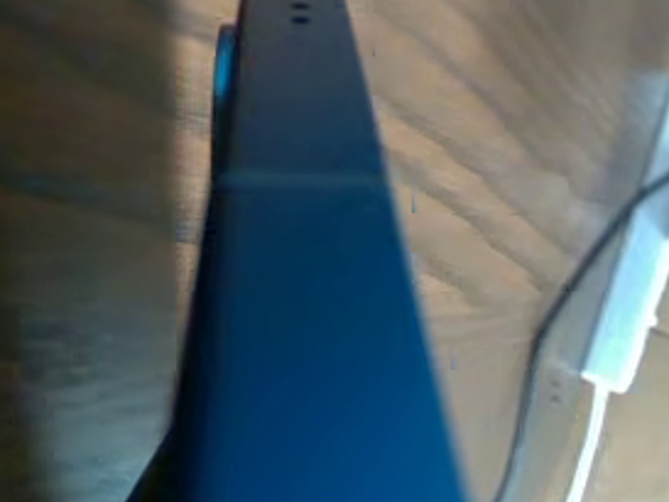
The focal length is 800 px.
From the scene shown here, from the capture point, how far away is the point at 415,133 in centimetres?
17.4

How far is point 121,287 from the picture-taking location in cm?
10.4

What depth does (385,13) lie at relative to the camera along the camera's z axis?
144mm

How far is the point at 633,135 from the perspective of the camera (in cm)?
43.5

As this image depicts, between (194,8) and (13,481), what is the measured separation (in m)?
0.063

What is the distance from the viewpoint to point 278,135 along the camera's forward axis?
0.069 meters

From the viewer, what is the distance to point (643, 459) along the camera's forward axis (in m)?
0.939

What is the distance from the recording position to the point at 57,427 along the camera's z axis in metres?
0.102

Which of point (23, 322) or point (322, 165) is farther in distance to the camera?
point (23, 322)

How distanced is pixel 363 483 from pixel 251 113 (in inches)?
1.48

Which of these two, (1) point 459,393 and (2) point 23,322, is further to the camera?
(1) point 459,393

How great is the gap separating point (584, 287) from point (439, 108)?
28.3cm

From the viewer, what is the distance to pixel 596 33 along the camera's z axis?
29.3 cm

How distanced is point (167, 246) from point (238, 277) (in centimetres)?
5.7

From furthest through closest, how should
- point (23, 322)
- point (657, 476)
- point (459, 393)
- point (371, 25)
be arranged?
point (657, 476) → point (459, 393) → point (371, 25) → point (23, 322)

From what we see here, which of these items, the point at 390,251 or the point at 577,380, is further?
the point at 577,380

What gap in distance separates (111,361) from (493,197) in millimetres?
157

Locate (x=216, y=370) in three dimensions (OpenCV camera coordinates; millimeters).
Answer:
(-7, 7, 49)

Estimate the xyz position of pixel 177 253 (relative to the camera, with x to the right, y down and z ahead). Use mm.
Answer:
(-22, 0, 112)

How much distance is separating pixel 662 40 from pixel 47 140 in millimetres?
414

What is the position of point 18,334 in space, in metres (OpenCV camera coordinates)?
(-0.037, 0.010, 0.090)

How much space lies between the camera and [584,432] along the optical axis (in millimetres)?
565

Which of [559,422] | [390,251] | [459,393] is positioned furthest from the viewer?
[559,422]
